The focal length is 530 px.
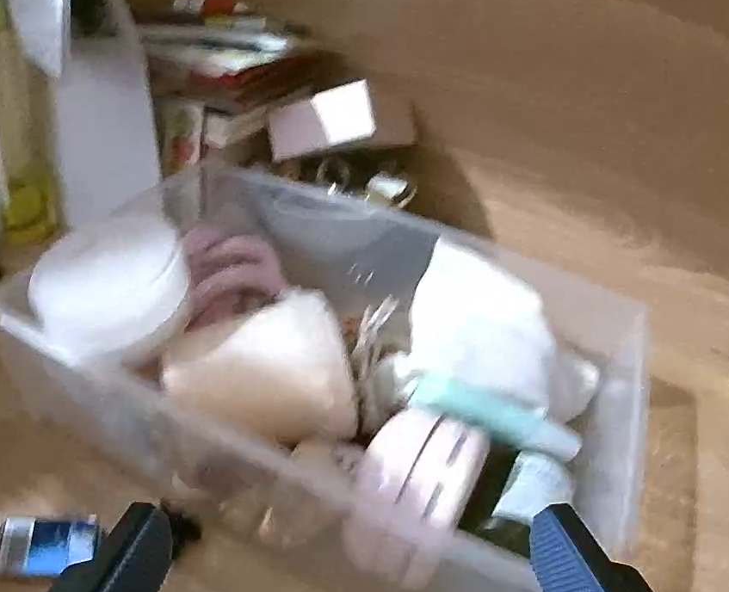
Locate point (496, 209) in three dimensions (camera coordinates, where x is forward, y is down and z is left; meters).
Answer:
(0.365, -0.062, -0.092)

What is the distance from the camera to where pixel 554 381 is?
0.217m

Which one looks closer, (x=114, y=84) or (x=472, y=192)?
(x=114, y=84)

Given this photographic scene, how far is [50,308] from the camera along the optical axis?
171 millimetres

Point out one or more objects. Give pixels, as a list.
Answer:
- full bin (628, 352)

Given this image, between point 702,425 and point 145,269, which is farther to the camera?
point 702,425

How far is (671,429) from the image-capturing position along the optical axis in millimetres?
265

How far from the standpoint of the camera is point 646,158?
0.979 ft

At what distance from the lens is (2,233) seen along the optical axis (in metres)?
0.357

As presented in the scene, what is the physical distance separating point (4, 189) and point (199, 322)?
221mm

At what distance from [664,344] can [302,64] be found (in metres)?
0.311

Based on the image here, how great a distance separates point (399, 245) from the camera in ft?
0.901

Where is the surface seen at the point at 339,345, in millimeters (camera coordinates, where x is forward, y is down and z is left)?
(193, 18, 9)

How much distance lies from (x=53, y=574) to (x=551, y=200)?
0.353 m

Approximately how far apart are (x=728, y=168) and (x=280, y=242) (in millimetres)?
287

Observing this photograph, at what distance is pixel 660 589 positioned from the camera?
0.602 ft

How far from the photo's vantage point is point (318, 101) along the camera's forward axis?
1.005 feet
